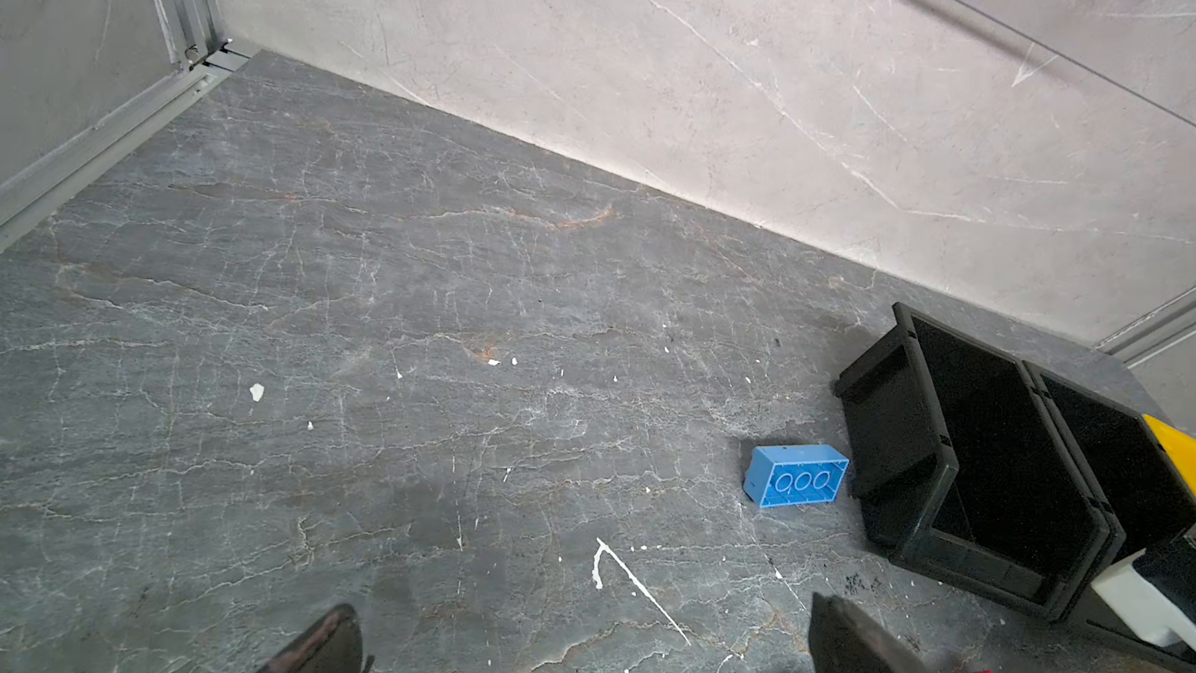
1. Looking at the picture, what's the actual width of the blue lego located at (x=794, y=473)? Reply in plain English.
I'd estimate 4 cm.
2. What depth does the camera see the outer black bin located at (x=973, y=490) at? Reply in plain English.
That's 37 cm.
